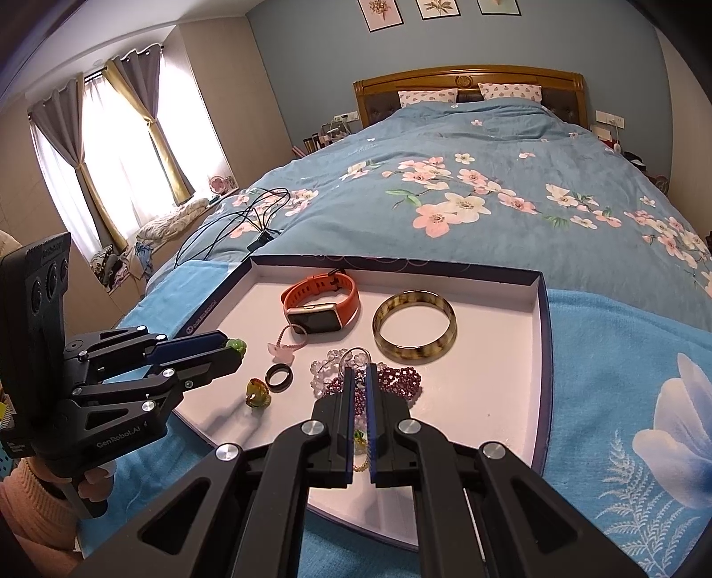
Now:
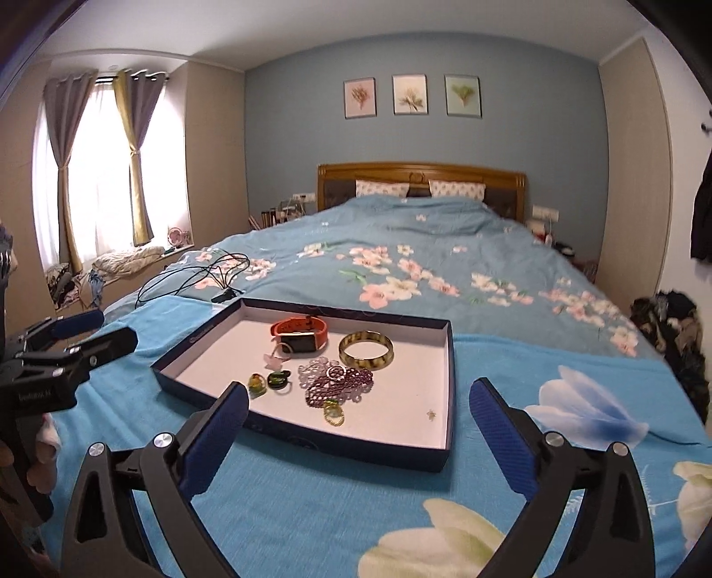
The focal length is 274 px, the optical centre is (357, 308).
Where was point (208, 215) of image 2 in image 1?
[247, 156]
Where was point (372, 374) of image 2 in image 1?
[420, 374]
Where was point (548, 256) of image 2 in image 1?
[623, 167]
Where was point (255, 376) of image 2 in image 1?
[254, 382]
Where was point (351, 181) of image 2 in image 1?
[393, 93]
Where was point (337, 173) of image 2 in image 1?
[376, 87]
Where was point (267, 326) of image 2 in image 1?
[284, 289]
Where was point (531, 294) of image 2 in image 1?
[616, 214]
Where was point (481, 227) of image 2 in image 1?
[544, 131]
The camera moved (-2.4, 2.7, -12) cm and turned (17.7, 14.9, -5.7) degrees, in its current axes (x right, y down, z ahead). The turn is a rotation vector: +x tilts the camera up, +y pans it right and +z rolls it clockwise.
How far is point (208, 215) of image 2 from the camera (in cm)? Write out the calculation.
In image 1: (247, 156)
Lens distortion: too large to triangulate
Estimated depth ≈ 226.8 cm
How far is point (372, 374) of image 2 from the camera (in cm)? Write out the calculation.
In image 1: (420, 374)
Lens distortion: small
With the camera's turn undone = (420, 374) rotated by (-17.7, -14.9, 5.7) degrees = (339, 475)
Disparity in y = 475 - 374 = 101 px
Pixels from centre = 475 - 308 = 167 px
Depth = (focal length · move down - pixels from centre · move ahead) / disparity = (274 · 2.7 - 167 · (-12)) / 101 = (739.8 - (-2004)) / 101 = 2743.8 / 101 = 27.2 cm
